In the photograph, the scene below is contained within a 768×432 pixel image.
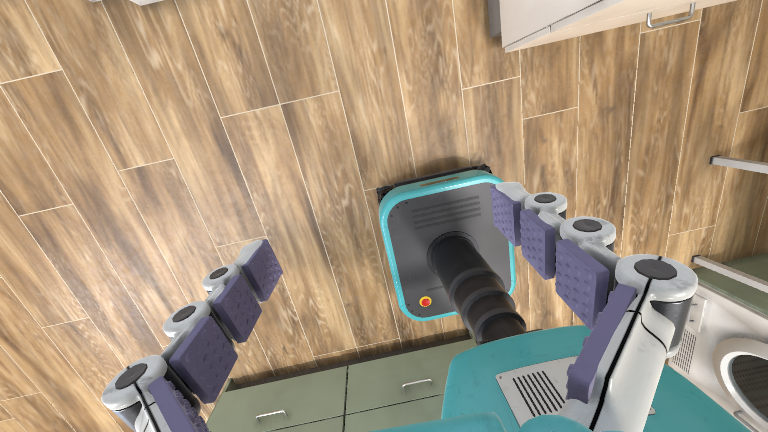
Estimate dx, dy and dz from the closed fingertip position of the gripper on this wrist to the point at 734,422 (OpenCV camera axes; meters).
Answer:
(0.462, 0.263, 0.223)

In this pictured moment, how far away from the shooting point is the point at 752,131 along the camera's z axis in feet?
4.00

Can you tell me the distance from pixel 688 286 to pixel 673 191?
175.2cm

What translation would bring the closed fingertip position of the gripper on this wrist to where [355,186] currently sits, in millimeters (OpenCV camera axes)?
(-117, -131, 1040)

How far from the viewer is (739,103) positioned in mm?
1175

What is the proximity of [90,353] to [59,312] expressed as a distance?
0.818 feet

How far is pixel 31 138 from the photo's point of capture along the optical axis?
1.05m

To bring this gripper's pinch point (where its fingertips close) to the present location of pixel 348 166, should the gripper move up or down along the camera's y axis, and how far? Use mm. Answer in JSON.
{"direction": "up", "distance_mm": 210}

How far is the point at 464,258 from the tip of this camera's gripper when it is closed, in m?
0.77

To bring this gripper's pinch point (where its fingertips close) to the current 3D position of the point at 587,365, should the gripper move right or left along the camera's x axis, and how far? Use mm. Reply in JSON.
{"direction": "right", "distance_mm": 41}

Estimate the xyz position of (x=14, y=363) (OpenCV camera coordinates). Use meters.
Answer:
(-1.786, 0.713, 1.374)

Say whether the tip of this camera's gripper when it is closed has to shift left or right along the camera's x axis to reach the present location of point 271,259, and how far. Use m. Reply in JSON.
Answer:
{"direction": "left", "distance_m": 0.057}

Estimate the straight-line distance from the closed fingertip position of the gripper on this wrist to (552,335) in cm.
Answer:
52.6

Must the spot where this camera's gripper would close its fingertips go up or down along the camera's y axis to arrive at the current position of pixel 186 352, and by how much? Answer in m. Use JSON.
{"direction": "down", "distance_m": 0.034}

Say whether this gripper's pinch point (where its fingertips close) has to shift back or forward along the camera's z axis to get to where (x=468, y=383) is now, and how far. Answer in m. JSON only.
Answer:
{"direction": "forward", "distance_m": 0.333}

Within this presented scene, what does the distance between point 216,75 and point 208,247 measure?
69.7 centimetres

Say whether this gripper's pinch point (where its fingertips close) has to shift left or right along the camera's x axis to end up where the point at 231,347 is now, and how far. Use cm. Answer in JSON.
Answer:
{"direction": "left", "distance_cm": 5.5}

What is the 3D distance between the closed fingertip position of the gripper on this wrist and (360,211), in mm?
1083

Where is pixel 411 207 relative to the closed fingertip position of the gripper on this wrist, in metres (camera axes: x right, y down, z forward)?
(0.097, -0.037, 0.834)

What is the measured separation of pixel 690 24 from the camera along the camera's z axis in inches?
41.88
